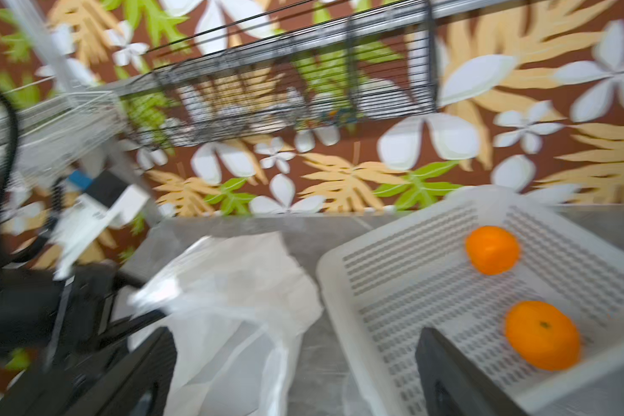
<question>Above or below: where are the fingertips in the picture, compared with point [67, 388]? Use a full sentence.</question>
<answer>In the picture, the fingertips are above point [67, 388].</answer>
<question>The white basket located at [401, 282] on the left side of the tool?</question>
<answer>No</answer>
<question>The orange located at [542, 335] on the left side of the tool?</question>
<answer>No</answer>
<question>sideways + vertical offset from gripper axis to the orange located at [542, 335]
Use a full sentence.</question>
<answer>Move the gripper 30.3 cm to the right and 22.6 cm down.</answer>
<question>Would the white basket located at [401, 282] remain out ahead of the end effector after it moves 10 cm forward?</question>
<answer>Yes</answer>
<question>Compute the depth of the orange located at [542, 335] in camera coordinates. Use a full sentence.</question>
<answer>By my estimate, the orange located at [542, 335] is 34.8 cm from the camera.</answer>
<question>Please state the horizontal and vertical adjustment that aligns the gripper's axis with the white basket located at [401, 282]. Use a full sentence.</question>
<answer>The gripper should go 17.7 cm to the right and 26.6 cm down.</answer>
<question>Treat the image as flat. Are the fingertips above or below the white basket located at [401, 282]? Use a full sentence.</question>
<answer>In the image, the fingertips are below the white basket located at [401, 282].</answer>
